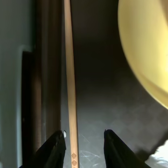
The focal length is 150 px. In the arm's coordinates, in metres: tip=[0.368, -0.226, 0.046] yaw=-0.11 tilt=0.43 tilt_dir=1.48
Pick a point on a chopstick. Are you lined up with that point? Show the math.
Chopstick: pixel (70, 70)
Spot straight below the gripper: (81, 117)
Error right in the picture ~ -0.011 m
Error up in the picture ~ 0.045 m
Picture right, in the arm's axes = (cos(yaw), sin(yaw)) = (cos(-0.11), sin(-0.11)) = (0.994, -0.110)
Picture up, in the arm's axes = (-sin(yaw), cos(yaw)) = (0.110, 0.994)
Move = error right * picture right + error up * picture up = -0.011 * (0.994, -0.110) + 0.045 * (0.110, 0.994) = (-0.006, 0.046) m
New position = tip + move = (0.368, -0.226) + (-0.006, 0.046) = (0.362, -0.180) m
Distance to move = sqrt((-0.006)**2 + 0.046**2) = 0.046 m
Lined up (within 0.02 m)? 0.046 >= 0.02, so no
